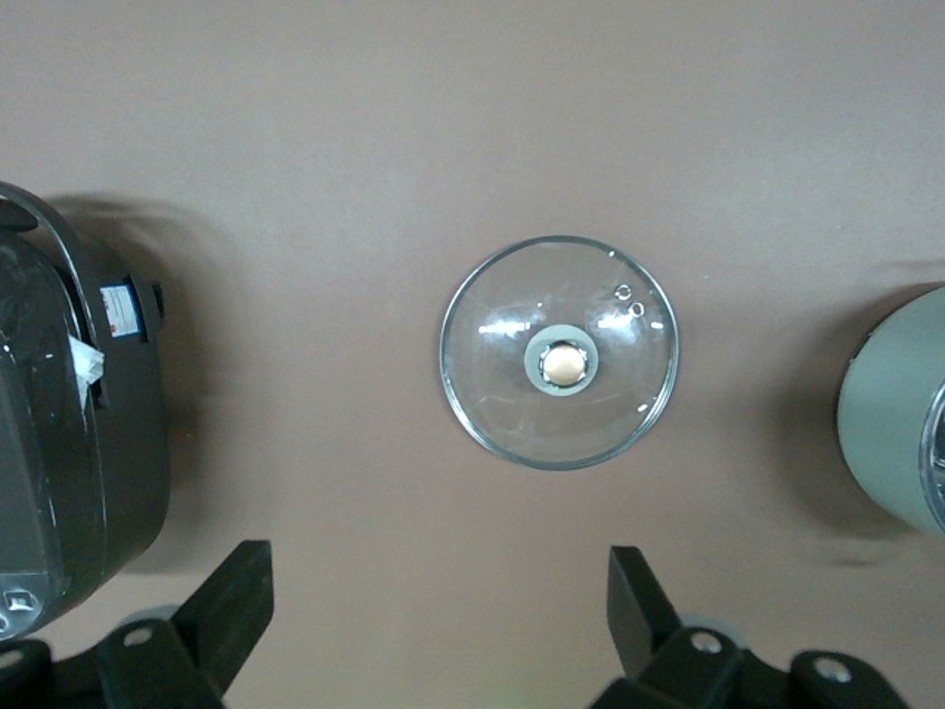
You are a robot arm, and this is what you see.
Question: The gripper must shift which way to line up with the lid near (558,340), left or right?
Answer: Right

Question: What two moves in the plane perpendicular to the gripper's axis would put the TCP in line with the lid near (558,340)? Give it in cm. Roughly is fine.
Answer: Right 9 centimetres / up 5 centimetres

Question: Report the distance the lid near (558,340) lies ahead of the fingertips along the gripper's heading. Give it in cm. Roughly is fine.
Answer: 38 centimetres

